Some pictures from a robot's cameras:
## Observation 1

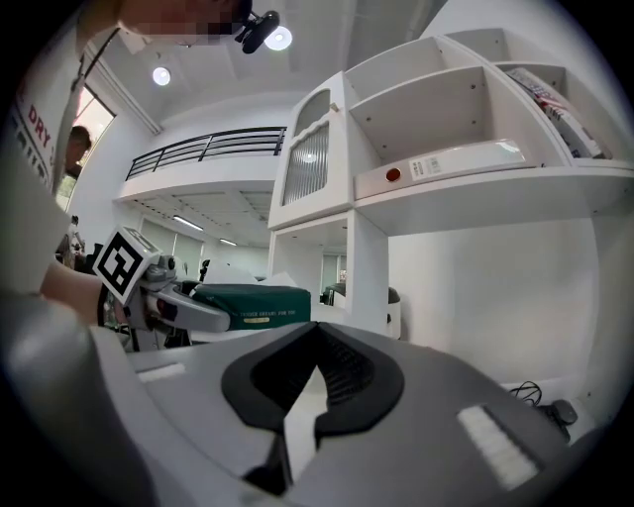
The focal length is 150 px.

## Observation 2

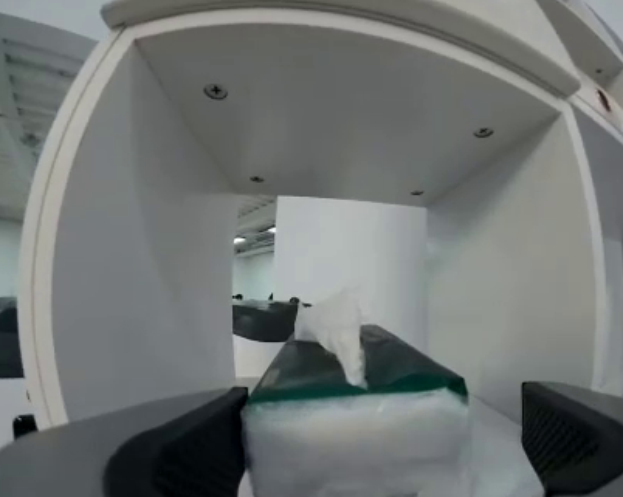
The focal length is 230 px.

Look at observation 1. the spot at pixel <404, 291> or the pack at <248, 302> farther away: spot at pixel <404, 291>
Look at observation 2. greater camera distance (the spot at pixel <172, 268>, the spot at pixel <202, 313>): spot at pixel <202, 313>
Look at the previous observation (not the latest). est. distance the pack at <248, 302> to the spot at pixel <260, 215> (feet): 12.1
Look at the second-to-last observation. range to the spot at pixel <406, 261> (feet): 3.7
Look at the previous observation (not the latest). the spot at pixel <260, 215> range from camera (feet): 11.4
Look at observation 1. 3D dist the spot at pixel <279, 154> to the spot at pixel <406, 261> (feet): 7.8
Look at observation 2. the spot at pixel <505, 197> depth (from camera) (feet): 0.5
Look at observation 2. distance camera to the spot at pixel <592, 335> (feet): 0.2
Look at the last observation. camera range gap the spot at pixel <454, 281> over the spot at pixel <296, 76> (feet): 0.3
